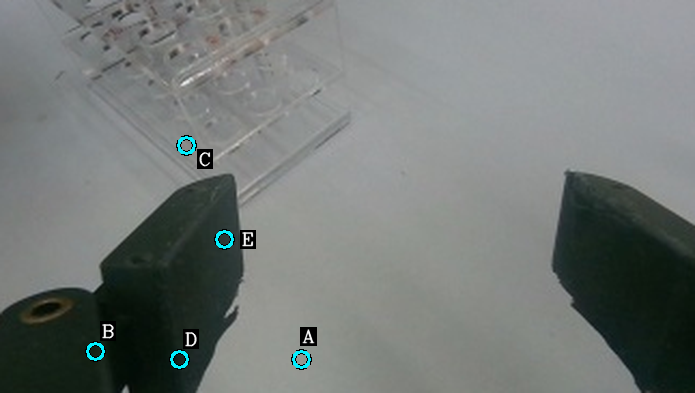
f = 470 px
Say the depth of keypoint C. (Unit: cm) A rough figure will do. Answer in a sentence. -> Its depth is about 25 cm.
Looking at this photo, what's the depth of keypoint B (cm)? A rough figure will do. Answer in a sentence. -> The depth is 6 cm.
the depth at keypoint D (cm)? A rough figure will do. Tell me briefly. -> About 7 cm from the camera.
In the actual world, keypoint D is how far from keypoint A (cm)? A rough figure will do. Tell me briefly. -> Straight line: 11 cm.
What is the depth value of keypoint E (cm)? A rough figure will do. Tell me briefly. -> About 9 cm.
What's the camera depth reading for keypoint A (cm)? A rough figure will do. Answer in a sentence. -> Keypoint A sits about 18 cm away.
